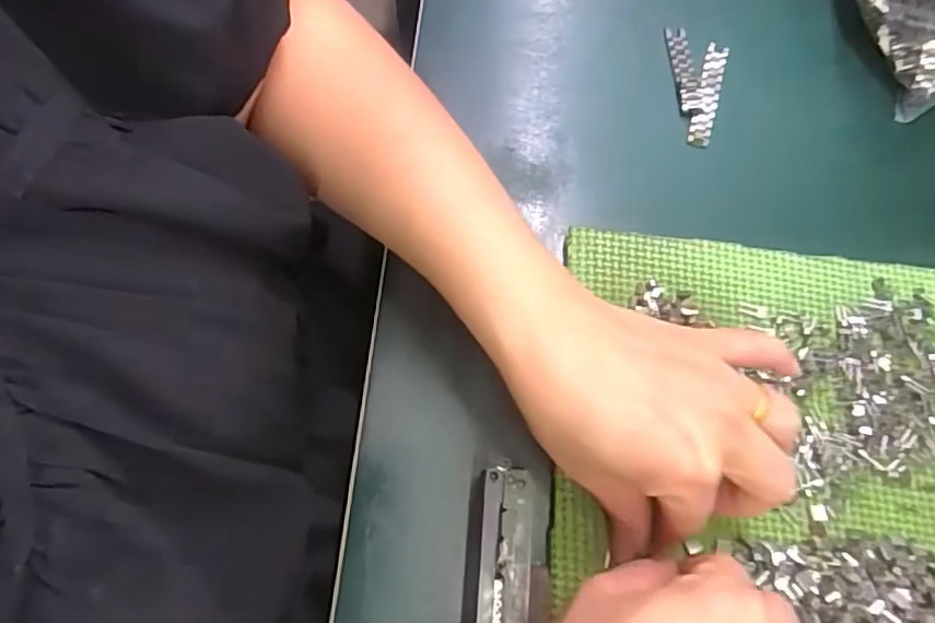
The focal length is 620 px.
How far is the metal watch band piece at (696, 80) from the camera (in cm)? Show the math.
Endpoints: (681, 29), (706, 146)
Real size ≈ 7.4 cm
Apparent size = √((706 − 681)² + (146 − 29)²) = 120 px
Depth = focal length × real size / apparent size = 620 × 7.4 / 120 = 38.2 cm
